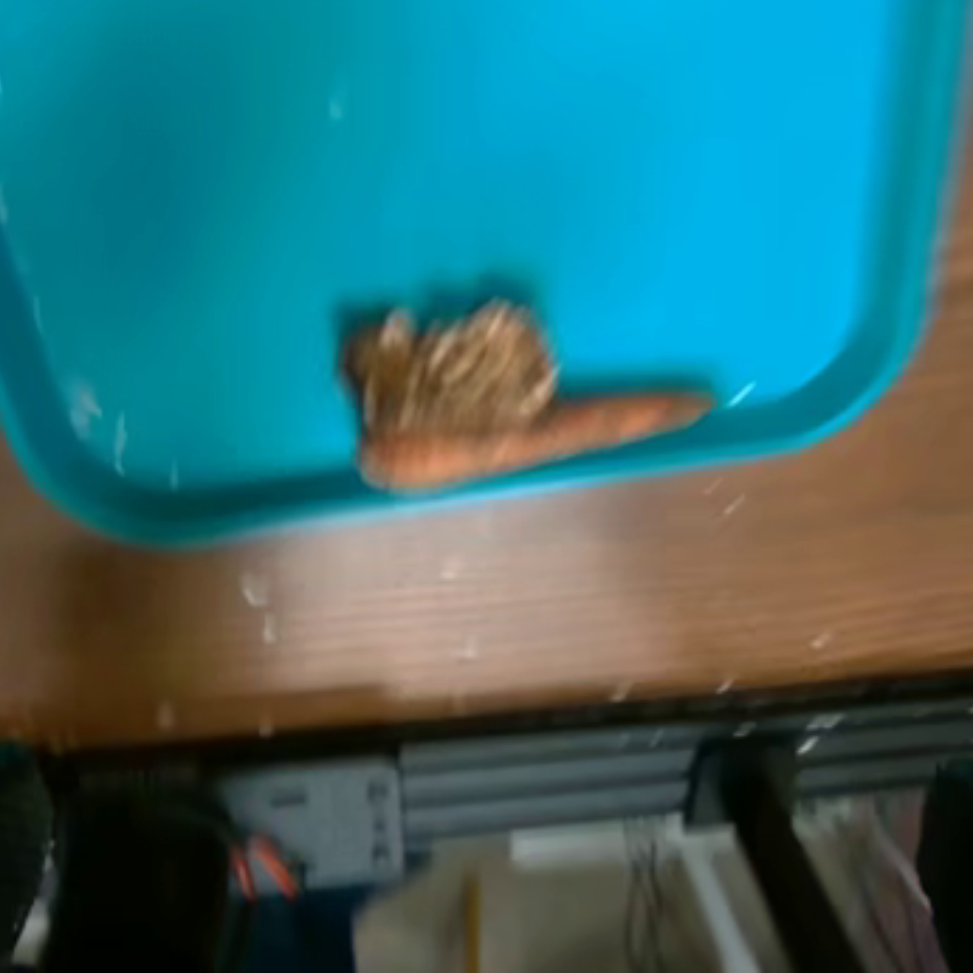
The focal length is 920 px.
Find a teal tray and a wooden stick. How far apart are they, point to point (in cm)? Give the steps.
Teal tray: pixel (232, 150), depth ≈ 26.9 cm
Wooden stick: pixel (588, 424), depth ≈ 31.3 cm
Offset across the image ≈ 13.4 cm
Depth offset = 31.3 − 26.9 = 4.4 cm
Straight-line distance = √(offset across the image² + depth offset²) = √(13.4² + 4.4²) = 14.1 cm
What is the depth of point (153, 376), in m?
0.299
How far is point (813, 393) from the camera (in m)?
0.329
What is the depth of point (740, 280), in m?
0.310
